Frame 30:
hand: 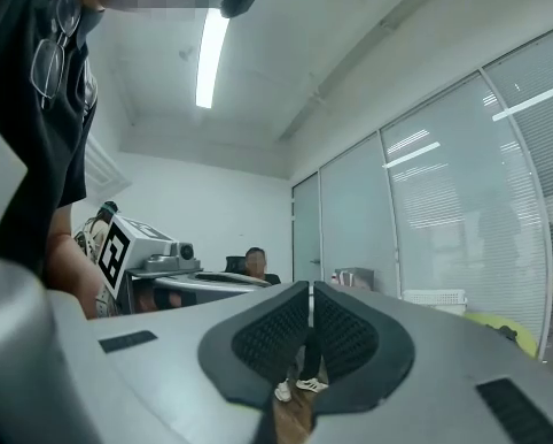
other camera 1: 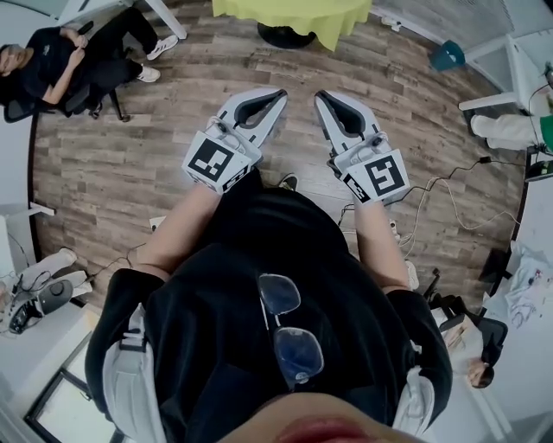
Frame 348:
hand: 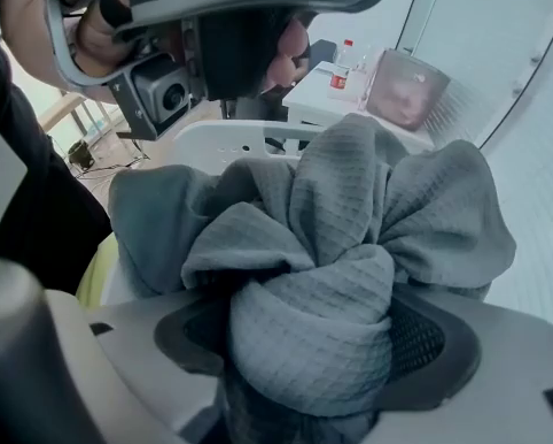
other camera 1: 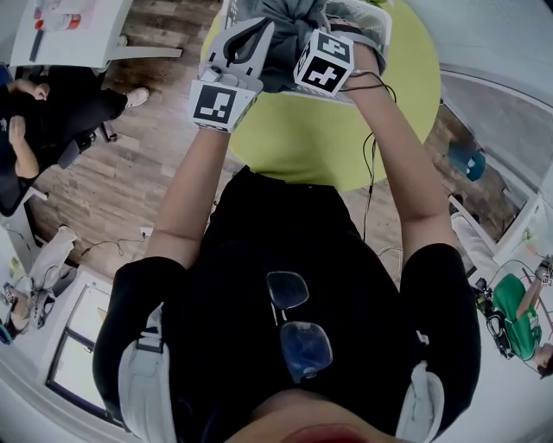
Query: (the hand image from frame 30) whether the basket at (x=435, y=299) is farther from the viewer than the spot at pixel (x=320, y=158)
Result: no
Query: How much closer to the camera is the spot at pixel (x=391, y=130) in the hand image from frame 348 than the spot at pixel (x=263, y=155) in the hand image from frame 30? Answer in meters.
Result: 2.63
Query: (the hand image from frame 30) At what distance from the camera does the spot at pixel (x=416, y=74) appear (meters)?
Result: 0.90
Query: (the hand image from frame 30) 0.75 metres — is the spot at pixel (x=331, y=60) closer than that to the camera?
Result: no
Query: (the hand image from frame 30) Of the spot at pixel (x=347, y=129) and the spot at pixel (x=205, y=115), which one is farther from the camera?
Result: spot at pixel (x=205, y=115)
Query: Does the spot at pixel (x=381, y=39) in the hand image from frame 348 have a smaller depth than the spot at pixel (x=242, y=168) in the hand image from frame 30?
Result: yes
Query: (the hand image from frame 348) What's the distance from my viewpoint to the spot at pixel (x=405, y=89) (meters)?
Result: 0.36
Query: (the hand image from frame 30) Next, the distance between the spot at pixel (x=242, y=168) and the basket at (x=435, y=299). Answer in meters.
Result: 3.01
